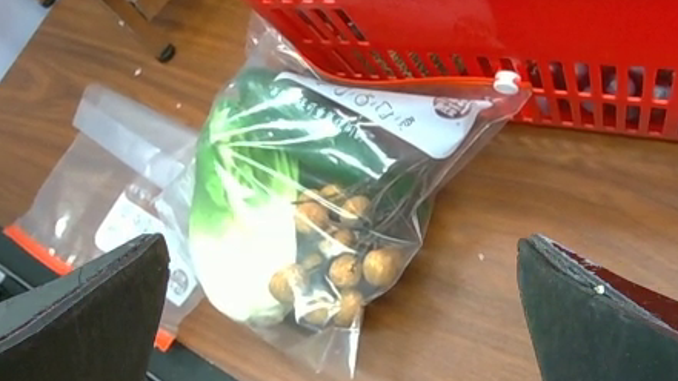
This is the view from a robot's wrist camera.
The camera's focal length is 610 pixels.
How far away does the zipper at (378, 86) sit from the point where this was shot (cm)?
41.0

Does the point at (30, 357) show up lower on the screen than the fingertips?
yes

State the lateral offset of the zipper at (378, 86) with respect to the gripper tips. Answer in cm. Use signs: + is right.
2.4

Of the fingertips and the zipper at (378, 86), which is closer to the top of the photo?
the zipper at (378, 86)

